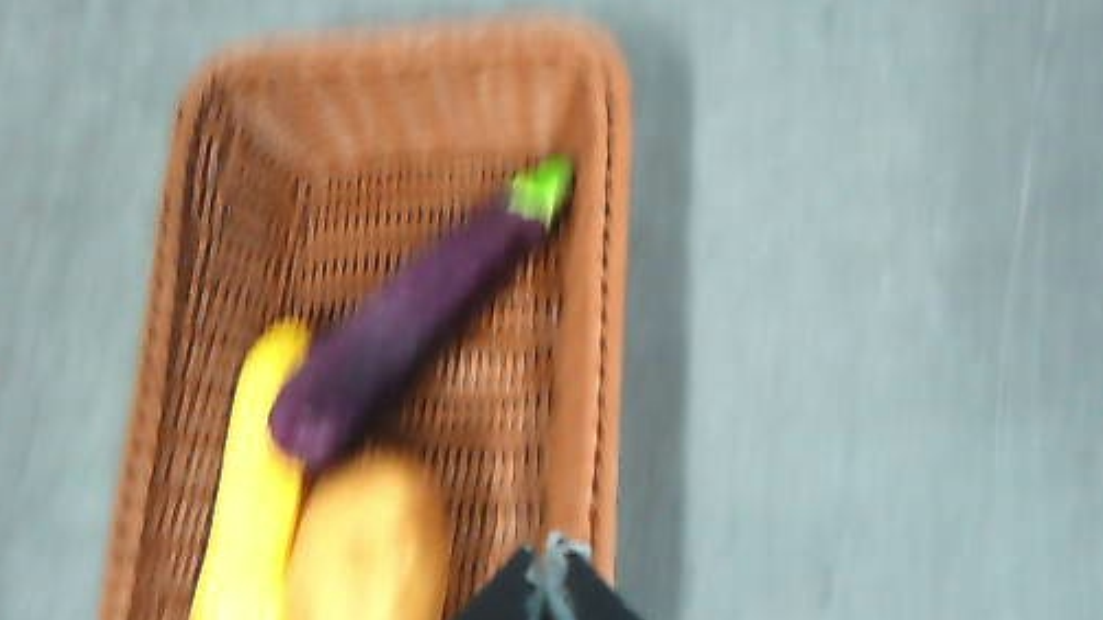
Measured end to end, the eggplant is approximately 0.170 m.
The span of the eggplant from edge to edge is 0.034 m.
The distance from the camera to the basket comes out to 0.390 m.
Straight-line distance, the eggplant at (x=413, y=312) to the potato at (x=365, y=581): 0.104 m.
